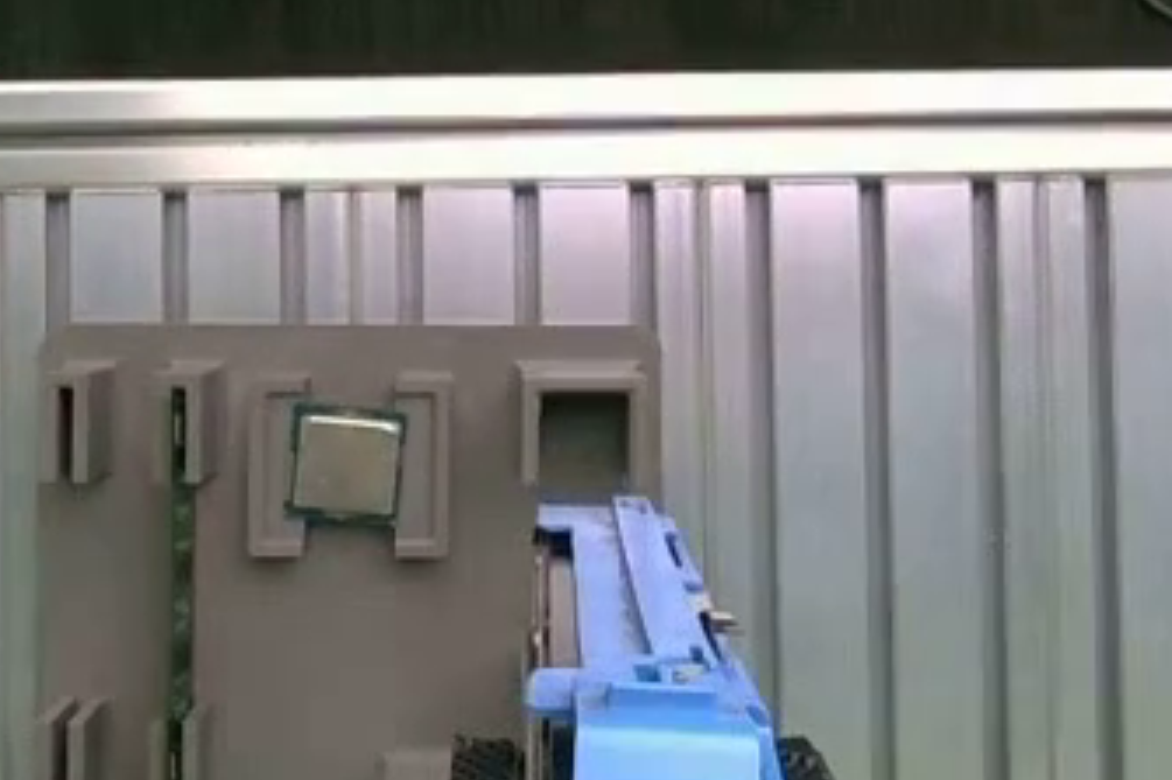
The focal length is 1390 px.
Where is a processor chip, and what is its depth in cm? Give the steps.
Pixel: (341, 445)
Edges: (293, 459), (401, 469)
Apparent size = √((401 - 293)² + (469 - 459)²) = 108 px
Physical size ≈ 3.5 cm
Distance = focal length × physical size / apparent size = 1390 × 3.5 / 108 = 45.0 cm
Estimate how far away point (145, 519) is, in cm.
45.4
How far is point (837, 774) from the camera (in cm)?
47.1
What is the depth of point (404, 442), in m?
0.452
